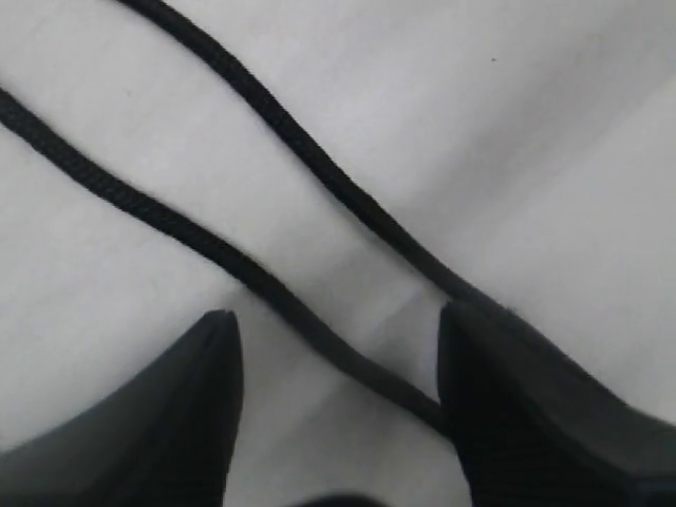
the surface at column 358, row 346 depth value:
13.8 centimetres
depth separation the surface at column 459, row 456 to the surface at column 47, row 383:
2.2 centimetres
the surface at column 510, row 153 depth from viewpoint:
14.3 centimetres
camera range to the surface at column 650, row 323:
14.5 centimetres
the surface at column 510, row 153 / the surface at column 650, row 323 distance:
6.1 centimetres
